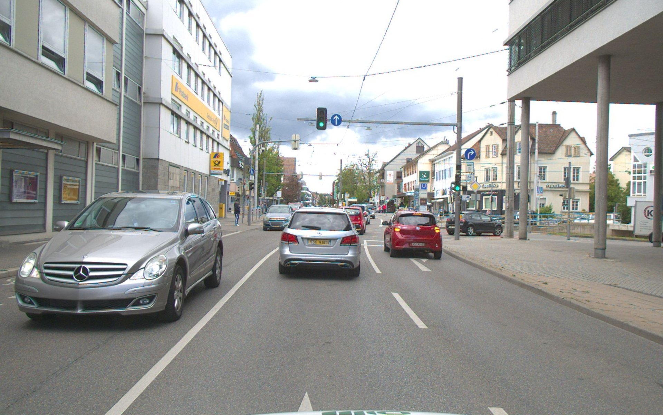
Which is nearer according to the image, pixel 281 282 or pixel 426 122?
pixel 281 282

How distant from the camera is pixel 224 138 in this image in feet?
166

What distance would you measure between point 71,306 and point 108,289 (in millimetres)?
549

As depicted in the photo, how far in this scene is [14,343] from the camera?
608 cm

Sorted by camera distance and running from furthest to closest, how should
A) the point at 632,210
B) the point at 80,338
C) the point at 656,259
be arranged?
1. the point at 632,210
2. the point at 656,259
3. the point at 80,338

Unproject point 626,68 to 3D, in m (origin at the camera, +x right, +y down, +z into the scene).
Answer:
(11.31, -5.03, 21.74)

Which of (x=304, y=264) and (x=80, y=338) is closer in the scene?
(x=80, y=338)

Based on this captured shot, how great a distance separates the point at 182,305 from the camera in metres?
7.55

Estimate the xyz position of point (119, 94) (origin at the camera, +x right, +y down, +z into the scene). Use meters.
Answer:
(-10.31, -4.98, 26.53)

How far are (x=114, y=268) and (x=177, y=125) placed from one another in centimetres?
2919

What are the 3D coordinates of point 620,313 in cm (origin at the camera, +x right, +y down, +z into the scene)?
(437, 160, 860)

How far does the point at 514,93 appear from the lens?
27366 mm

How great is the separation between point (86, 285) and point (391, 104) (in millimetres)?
22516

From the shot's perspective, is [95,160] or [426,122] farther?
[426,122]

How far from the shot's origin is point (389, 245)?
20056 mm

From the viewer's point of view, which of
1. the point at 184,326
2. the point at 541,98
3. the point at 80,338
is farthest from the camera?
the point at 541,98

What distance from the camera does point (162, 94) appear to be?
30.3 metres

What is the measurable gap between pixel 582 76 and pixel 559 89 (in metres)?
2.40

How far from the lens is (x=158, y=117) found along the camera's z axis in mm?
30227

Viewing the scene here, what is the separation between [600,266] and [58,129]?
18226mm

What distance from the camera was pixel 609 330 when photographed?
780 cm

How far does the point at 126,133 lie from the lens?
27494mm

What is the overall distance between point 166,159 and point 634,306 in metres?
26.5
